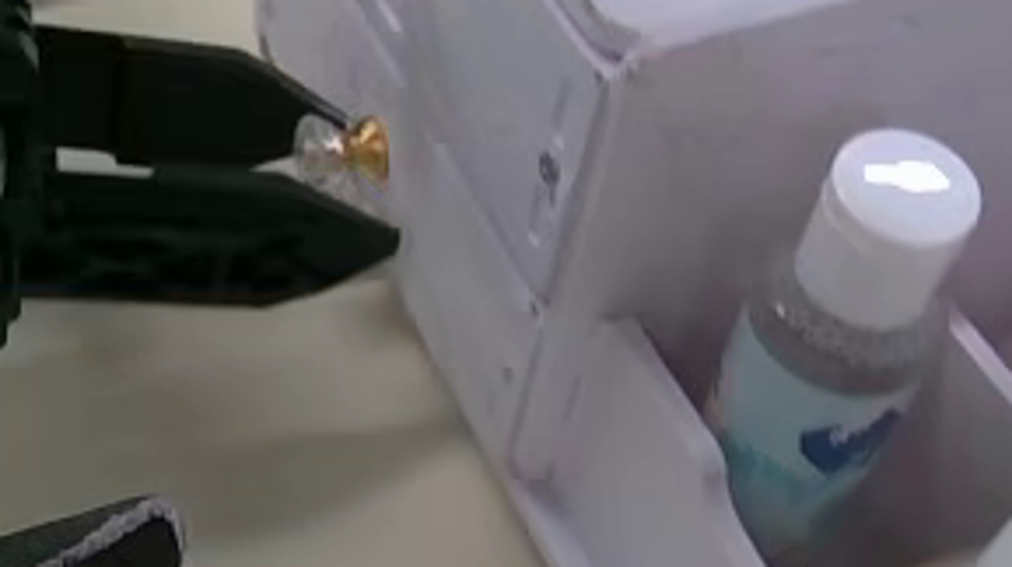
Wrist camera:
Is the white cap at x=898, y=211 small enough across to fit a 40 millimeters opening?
Yes.
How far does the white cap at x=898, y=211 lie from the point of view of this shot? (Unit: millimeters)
About 198 millimeters.
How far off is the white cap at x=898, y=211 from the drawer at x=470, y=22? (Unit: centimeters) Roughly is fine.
About 9 centimeters.
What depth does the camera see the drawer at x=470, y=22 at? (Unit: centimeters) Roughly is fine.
About 24 centimeters.
